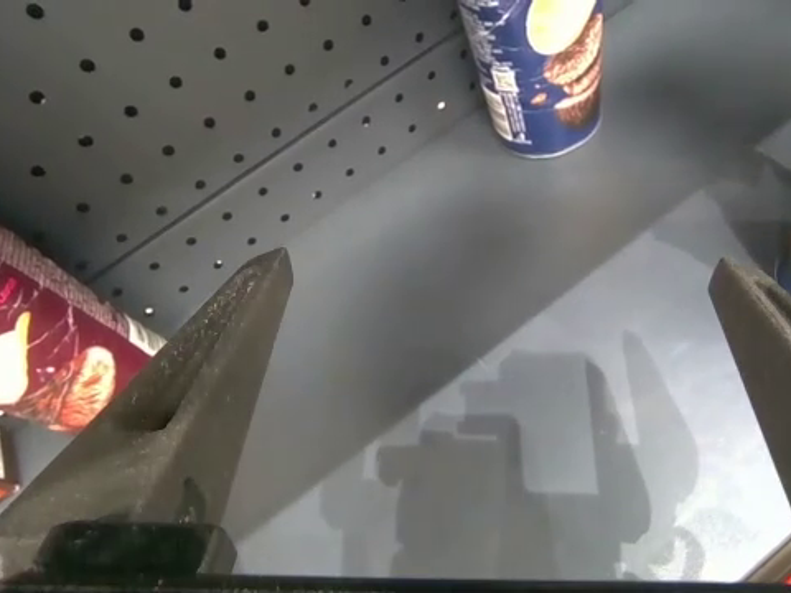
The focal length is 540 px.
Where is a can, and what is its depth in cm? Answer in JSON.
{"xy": [536, 38], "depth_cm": 26.6}
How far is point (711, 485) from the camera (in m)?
0.220
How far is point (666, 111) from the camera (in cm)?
33.3
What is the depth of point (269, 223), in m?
0.334
